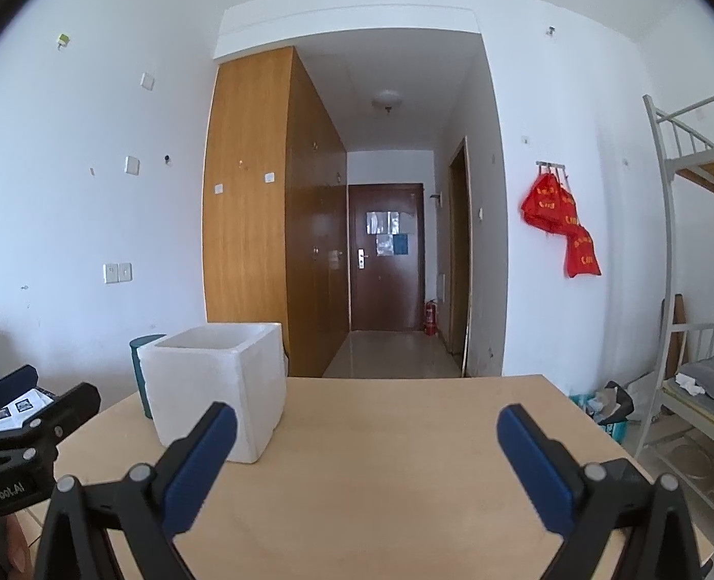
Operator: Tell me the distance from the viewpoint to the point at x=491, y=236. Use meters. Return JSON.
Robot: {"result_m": 1.81}
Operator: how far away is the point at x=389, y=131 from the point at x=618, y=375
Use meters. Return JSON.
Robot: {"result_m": 3.35}
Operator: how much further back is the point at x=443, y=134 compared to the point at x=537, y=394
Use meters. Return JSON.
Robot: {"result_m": 2.67}
